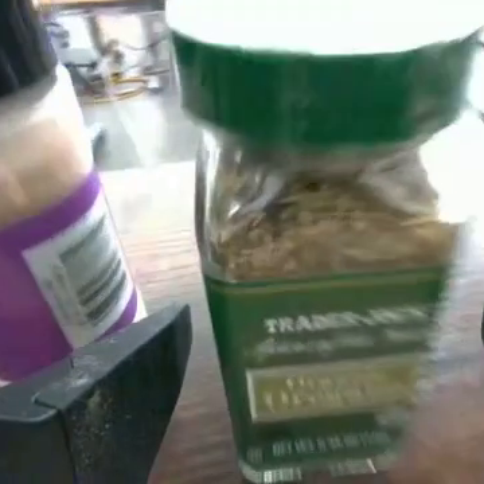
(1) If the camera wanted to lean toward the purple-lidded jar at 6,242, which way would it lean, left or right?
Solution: Left
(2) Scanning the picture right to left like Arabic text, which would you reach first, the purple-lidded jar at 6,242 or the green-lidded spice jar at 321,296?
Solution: The green-lidded spice jar
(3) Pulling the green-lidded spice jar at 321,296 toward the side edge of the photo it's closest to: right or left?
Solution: Right
